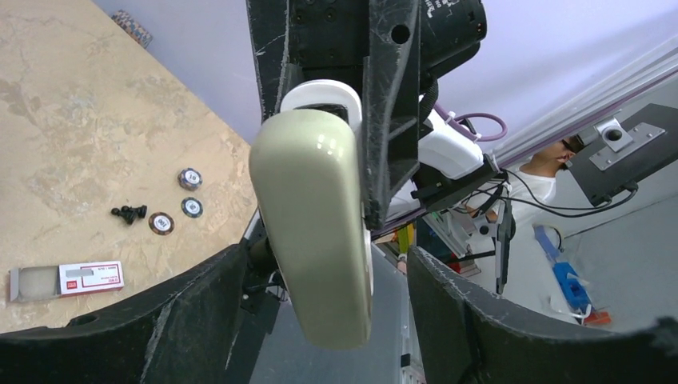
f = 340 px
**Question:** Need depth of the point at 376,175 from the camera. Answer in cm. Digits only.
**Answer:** 11.3

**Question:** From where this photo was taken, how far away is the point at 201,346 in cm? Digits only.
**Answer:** 10.0

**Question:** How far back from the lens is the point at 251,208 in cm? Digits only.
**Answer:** 72.6

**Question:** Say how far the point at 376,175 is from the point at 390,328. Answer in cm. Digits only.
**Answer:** 85.7

